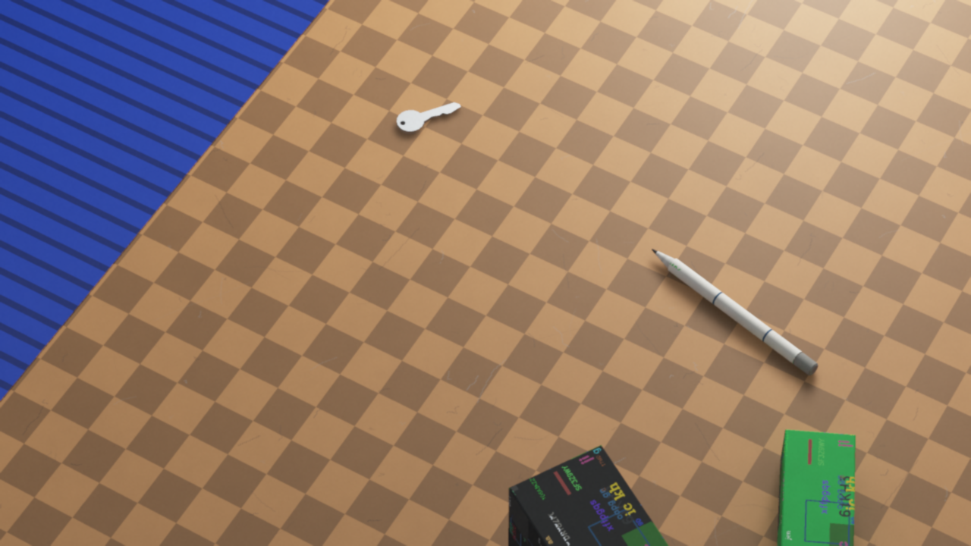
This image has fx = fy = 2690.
Of the two, the spot at (818, 500) and the spot at (20, 165), the one nearest the camera is the spot at (818, 500).
Looking through the camera, the key @ (419, 119) is about 6.4 ft away.
The photo places the pen @ (739, 314) at a depth of 6.0 ft.
The spot at (622, 393) and the spot at (739, 316) are 0.3 ft apart.
The spot at (622, 393) has a depth from the camera of 5.9 ft.
Seen from the camera, the spot at (739, 316) lies at a depth of 6.0 ft.
The straight-line distance between the key @ (419, 119) and the spot at (818, 500) is 1.4 ft.
